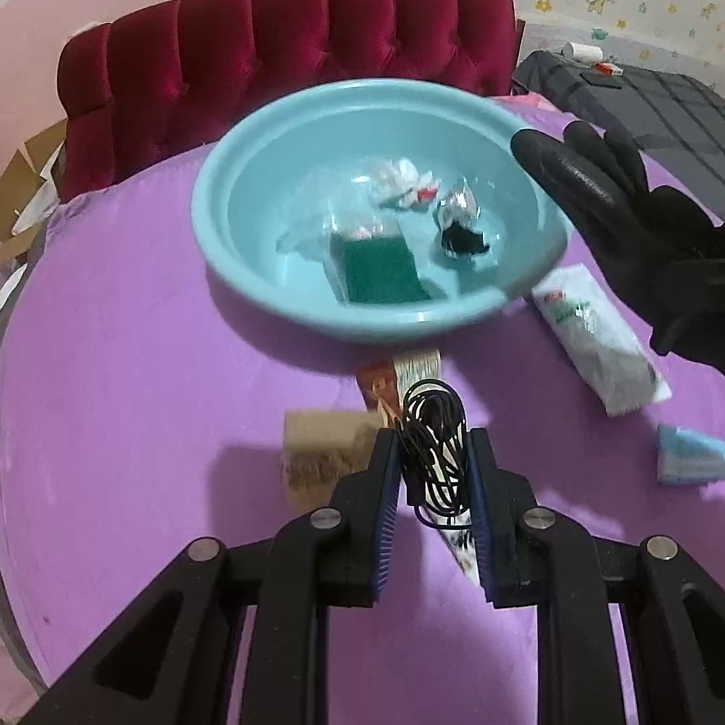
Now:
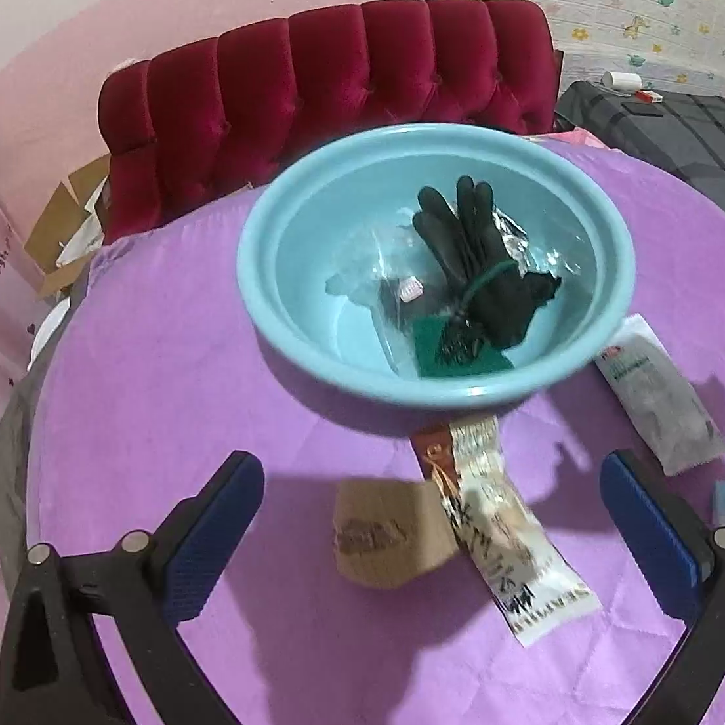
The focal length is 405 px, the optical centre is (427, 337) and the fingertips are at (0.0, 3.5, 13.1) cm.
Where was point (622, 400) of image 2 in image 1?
[563, 342]
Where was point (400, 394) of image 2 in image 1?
[344, 320]
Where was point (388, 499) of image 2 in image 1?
[334, 429]
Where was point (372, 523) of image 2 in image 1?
[319, 454]
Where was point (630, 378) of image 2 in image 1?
[571, 322]
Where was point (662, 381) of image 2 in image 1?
[604, 325]
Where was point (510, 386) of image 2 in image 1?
[447, 313]
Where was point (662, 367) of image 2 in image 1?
[605, 313]
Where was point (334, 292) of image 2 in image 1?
[285, 249]
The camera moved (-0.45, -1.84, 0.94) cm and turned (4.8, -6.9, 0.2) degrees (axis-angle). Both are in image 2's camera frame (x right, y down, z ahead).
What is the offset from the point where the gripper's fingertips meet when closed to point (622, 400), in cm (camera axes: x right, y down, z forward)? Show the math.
Match in image 1: (563, 342)
Lens distortion: too large to triangulate
Depth ≈ 26.9 cm
Right of the camera ≈ 14.2 cm
Down from the camera ≈ 4.6 cm
From the fingertips = (right, down, depth) - fingertips = (14.2, 4.6, 26.9) - (0.0, 3.5, 13.1) = (14.2, 1.1, 13.8) cm
Between the fingers? no
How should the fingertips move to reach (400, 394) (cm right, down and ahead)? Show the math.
Match in image 1: (344, 320)
Lens distortion: small
Without the rotation = (344, 320) rotated by (-4.8, 6.9, -0.2) degrees = (394, 354)
Disparity in y = 354 - 394 = -40 px
Pixels from centre = 354 - 337 = 17 px
Depth = (focal length × move down - pixels from centre × move ahead) / disparity = (405 × (-1.84) - 17 × 0.94) / (-40) = (-745.2 - 15.98) / (-40) = -761.18 / (-40) = 19.0 cm
Right of the camera = (x - centre x) × depth / focal length = (400 - 427) × 19.0 / 405 = -1.3 cm
Down from the camera = (y - centre y) × depth / focal length = (394 - 337) × 19.0 / 405 = 2.7 cm
From the fingertips = (right, down, depth) - fingertips = (-1.3, 2.7, 19.0) - (0.0, 3.5, 13.1) = (-1.3, -0.8, 5.9) cm
Between the fingers? no
